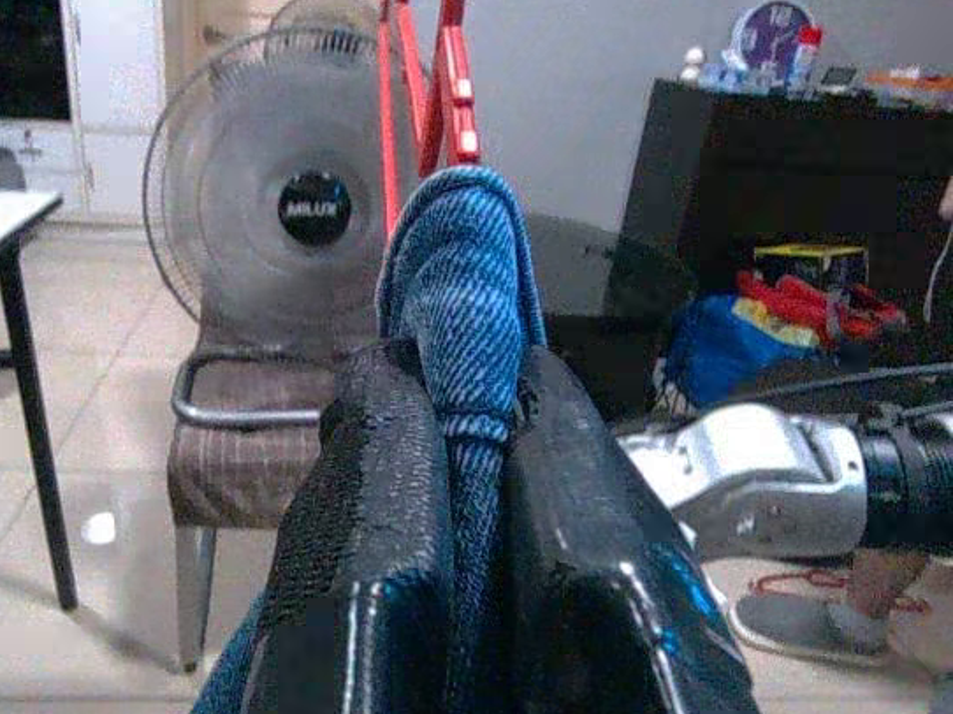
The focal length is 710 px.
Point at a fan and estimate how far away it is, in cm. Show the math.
Location: (262, 167)
Edge pixels: (264, 34), (264, 345)
Span in the image = 345 - 34 = 311 px
Physical span ~ 43.3 cm
Depth = focal length * physical span / span in the image = 710 * 43.3 / 311 = 98.9 cm
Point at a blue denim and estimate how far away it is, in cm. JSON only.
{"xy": [458, 294], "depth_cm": 7.9}
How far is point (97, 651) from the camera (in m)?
1.091
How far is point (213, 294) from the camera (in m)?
1.001
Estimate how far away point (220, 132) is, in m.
0.905
